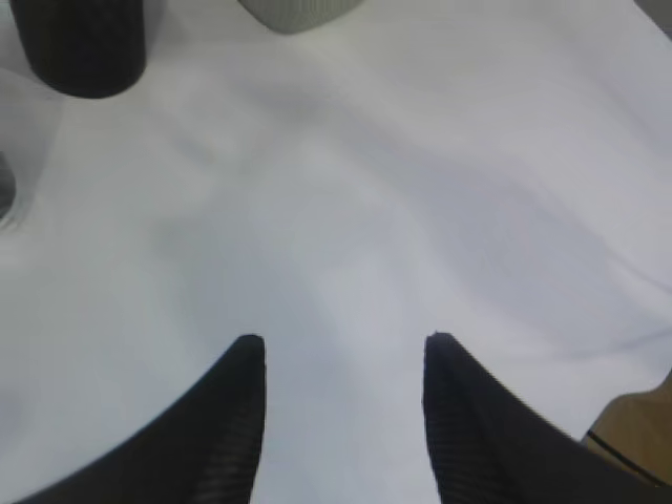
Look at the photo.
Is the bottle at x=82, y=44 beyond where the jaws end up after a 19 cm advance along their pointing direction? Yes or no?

yes

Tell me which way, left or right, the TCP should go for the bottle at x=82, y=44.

left

